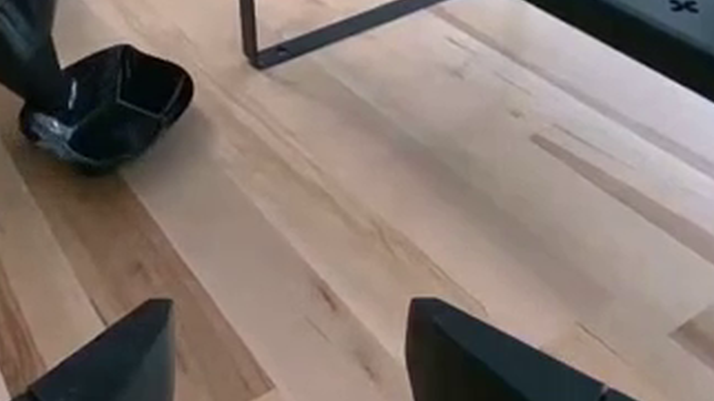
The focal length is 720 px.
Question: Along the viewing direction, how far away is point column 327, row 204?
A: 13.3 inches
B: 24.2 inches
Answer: A: 13.3 inches

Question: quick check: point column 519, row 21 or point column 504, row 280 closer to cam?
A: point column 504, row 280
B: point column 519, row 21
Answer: A: point column 504, row 280

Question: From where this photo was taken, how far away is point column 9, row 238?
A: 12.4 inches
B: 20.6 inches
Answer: A: 12.4 inches

